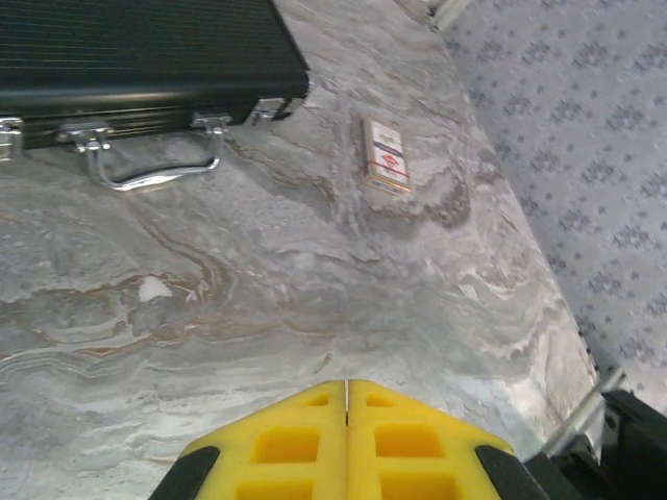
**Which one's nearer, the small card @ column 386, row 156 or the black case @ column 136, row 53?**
The black case

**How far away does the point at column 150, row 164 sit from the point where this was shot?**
12.5 in

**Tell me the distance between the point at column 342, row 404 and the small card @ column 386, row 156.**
16.5 in

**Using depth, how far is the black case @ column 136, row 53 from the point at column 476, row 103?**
26.6 in

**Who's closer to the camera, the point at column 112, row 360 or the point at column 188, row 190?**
The point at column 112, row 360

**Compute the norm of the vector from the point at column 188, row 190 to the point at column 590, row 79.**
25.5 in

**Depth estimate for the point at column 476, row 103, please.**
31.1 in

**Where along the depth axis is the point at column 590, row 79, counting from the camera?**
25.2 in

